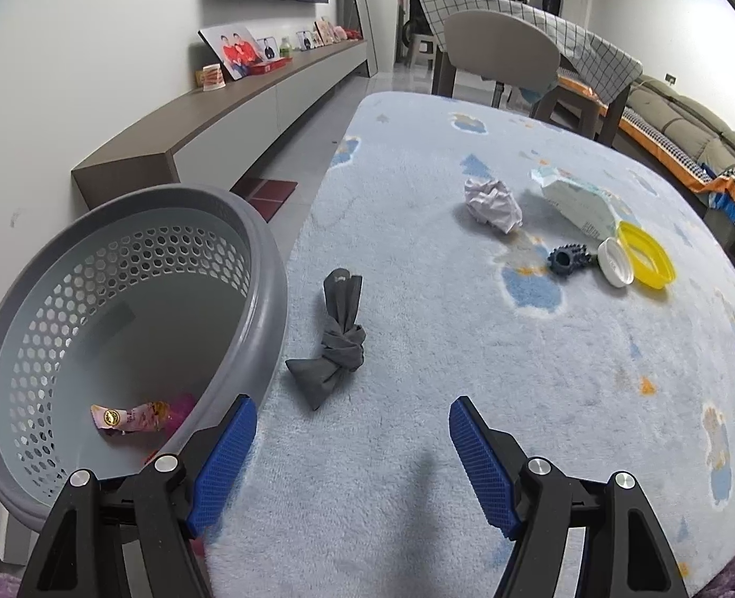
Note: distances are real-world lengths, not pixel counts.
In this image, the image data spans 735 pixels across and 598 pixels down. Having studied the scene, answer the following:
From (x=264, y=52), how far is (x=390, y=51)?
2.33 m

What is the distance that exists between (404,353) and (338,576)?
0.11 meters

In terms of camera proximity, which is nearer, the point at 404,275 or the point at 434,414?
the point at 434,414

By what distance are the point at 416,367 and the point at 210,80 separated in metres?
1.04

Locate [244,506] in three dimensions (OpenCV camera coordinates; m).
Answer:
(-0.048, 0.082, 0.103)

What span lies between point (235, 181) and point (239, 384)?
0.75 m

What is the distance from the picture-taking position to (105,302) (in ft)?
0.81

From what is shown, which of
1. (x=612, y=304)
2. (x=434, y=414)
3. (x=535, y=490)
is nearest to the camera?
(x=535, y=490)

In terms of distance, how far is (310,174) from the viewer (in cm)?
112.1

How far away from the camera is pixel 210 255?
0.820ft

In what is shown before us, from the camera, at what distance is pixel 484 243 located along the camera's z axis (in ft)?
0.71

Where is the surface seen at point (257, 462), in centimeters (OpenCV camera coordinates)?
(-4.5, 6.7, 11.6)

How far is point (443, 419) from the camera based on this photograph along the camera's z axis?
0.442 ft

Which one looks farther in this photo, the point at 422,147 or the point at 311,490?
the point at 422,147

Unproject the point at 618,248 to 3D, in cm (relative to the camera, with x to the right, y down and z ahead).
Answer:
(21.2, -4.5, 21.2)

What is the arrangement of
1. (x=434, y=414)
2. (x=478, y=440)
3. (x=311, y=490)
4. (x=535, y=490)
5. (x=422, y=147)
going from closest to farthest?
(x=535, y=490)
(x=478, y=440)
(x=311, y=490)
(x=434, y=414)
(x=422, y=147)

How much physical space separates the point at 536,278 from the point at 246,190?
3.405 ft

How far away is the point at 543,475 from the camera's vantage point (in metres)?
0.07

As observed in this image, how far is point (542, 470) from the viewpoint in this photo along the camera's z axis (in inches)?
2.66

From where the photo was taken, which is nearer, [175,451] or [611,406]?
[175,451]

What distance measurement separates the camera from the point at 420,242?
21.1 centimetres

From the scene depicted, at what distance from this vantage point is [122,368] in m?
0.28

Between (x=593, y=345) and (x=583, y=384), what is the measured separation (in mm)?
33
